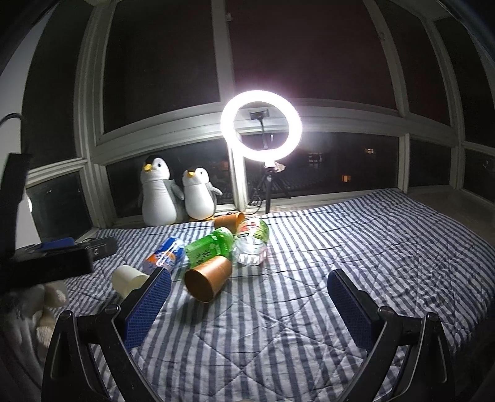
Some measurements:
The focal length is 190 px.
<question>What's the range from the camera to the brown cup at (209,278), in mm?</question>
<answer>321</answer>
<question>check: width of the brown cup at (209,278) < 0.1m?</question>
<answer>yes</answer>
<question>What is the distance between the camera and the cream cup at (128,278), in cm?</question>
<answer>29.8</answer>
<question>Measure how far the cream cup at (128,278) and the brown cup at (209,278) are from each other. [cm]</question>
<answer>16.1</answer>
